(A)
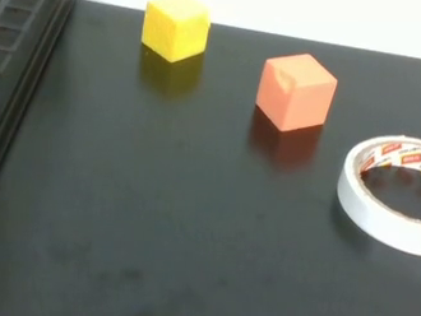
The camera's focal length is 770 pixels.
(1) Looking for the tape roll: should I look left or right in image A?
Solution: right
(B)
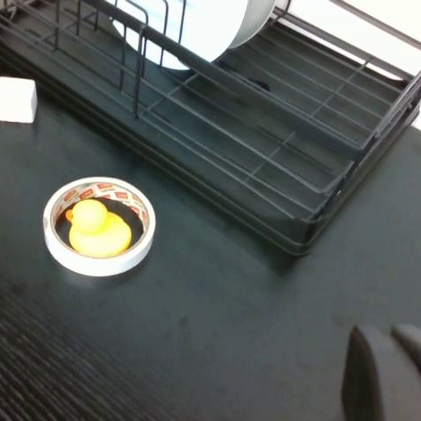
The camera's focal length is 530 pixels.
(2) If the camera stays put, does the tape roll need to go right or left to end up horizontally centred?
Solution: right
